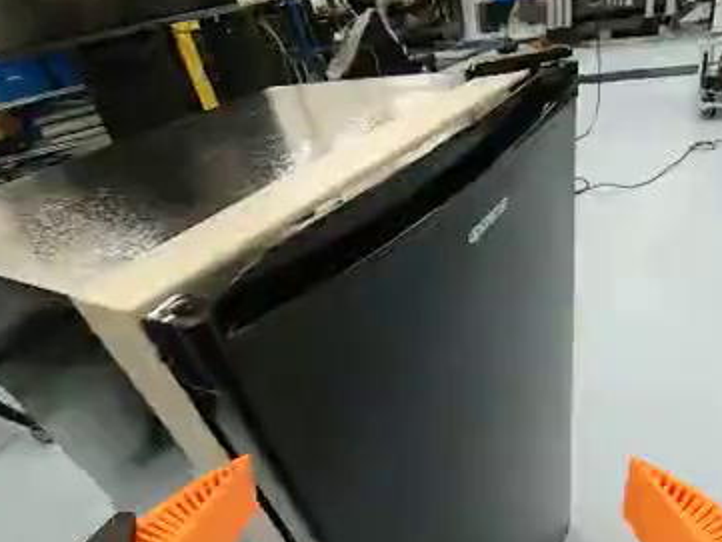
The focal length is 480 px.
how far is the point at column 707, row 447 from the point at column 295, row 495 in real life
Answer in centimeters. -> 104.1 cm.
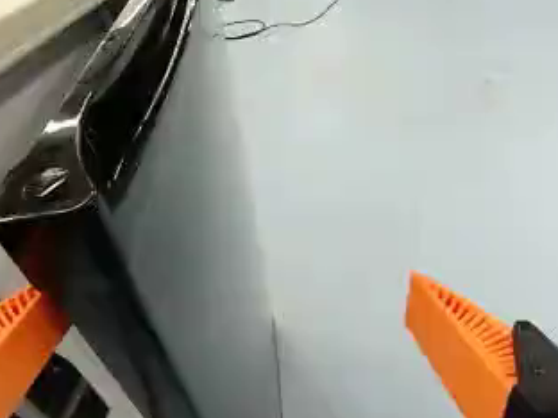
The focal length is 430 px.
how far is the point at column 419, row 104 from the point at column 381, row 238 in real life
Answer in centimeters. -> 70.5 cm.
